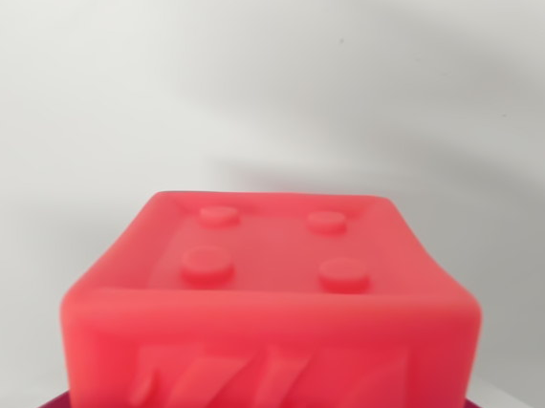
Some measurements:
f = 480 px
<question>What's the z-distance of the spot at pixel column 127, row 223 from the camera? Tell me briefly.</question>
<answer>Estimated at 162 mm.</answer>
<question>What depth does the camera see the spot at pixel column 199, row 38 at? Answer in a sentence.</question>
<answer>The camera is 146 mm from the spot at pixel column 199, row 38.</answer>
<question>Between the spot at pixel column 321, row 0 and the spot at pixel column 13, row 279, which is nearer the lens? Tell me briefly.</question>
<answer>Should be the spot at pixel column 321, row 0.</answer>
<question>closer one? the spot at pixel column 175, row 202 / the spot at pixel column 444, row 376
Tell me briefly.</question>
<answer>Should be the spot at pixel column 444, row 376.</answer>
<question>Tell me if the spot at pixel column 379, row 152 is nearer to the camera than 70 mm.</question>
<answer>no</answer>
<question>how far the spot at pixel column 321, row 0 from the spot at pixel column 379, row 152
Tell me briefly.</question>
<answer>Just about 49 mm.</answer>
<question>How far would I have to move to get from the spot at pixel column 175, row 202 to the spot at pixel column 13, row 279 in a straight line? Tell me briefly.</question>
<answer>Roughly 98 mm.</answer>
